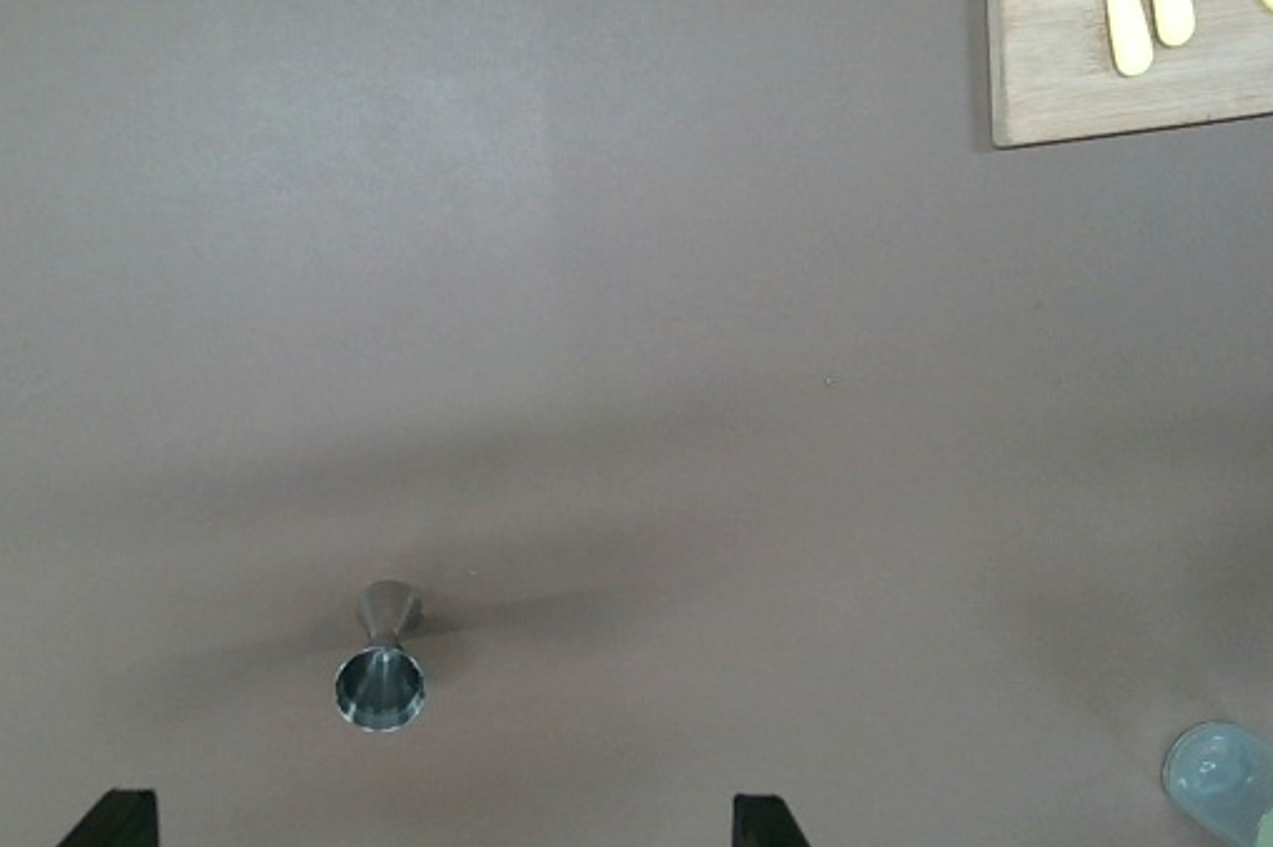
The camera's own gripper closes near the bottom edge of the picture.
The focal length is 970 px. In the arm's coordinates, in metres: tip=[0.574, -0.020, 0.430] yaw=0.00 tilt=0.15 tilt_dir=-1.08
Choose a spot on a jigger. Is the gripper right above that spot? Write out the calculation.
Jigger: pixel (382, 677)
Where the gripper would land: (443, 387)
Error right in the image ≈ -0.039 m
Error up in the image ≈ -0.145 m
Image right, in the arm's axes = (cos(yaw), sin(yaw)) = (cos(0.00), sin(0.00)) = (1.000, 0.000)
Image up, in the arm's axes = (-sin(yaw), cos(yaw)) = (0.000, 1.000)
Move = error right * image right + error up * image up = -0.039 * (1.000, 0.000) + (-0.145) * (0.000, 1.000) = (-0.039, -0.145) m
Goal = tip + move = (0.574, -0.020) + (-0.039, -0.145) = (0.535, -0.165) m
Length of the move = sqrt((-0.039)^2 + (-0.145)^2) = 0.150 m
Lined up (within 0.02 m)? 0.150 >= 0.02, so no
